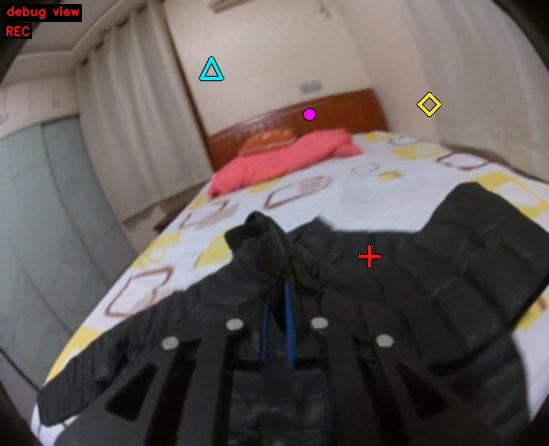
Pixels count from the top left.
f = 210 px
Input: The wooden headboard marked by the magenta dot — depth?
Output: about 131.0 centimetres
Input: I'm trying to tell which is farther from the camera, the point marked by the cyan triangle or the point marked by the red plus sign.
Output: the point marked by the cyan triangle
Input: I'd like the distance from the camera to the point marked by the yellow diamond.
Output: about 61.1 centimetres
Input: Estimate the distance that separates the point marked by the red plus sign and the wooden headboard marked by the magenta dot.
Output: about 134.2 centimetres
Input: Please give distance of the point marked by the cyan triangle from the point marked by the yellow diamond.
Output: about 149.1 centimetres
